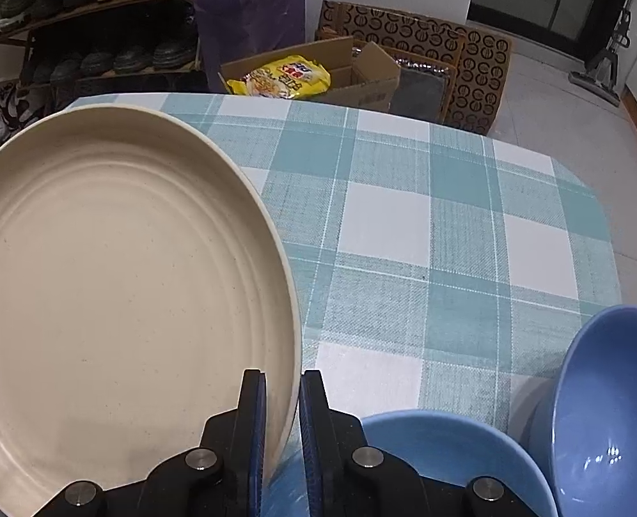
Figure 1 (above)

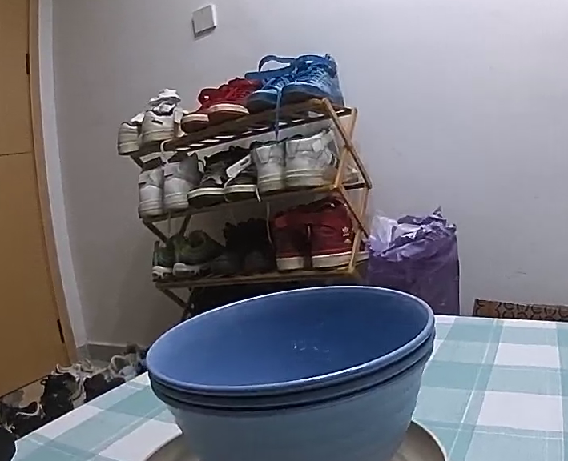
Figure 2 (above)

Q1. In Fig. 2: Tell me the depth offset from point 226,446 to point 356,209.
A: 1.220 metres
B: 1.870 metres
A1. A

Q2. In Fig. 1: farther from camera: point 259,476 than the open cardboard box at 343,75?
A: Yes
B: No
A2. B

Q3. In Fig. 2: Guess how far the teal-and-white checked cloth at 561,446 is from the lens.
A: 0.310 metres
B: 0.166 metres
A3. A

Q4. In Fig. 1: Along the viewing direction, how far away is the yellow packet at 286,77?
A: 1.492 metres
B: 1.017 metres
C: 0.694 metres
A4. C

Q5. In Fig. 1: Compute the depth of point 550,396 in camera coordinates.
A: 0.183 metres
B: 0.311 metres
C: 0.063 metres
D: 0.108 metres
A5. A

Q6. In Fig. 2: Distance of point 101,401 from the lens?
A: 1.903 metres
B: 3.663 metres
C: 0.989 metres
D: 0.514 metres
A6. D

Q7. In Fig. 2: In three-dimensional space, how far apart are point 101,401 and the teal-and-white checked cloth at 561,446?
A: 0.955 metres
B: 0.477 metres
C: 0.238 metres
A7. B

